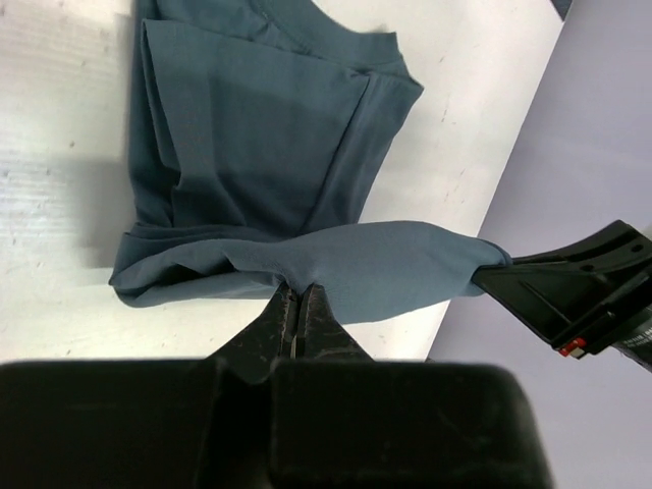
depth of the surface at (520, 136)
72.2 cm

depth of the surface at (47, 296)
23.9 cm

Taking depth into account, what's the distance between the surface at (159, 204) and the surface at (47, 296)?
8.6 cm

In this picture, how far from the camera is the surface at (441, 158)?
51.7 cm

